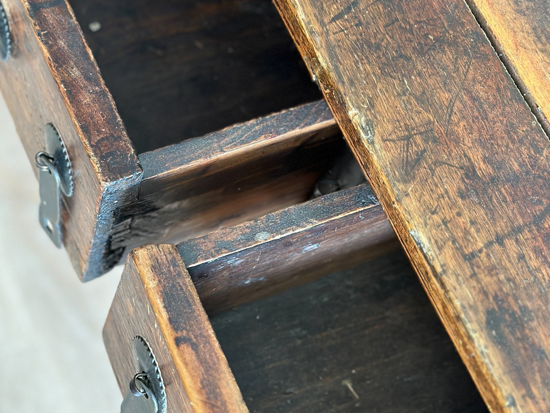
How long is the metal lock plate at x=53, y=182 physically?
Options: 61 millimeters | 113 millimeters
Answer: 61 millimeters
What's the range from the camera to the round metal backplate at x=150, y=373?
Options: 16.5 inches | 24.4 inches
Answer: 24.4 inches
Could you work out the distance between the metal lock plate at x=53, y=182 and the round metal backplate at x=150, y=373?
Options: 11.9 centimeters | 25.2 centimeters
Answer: 11.9 centimeters
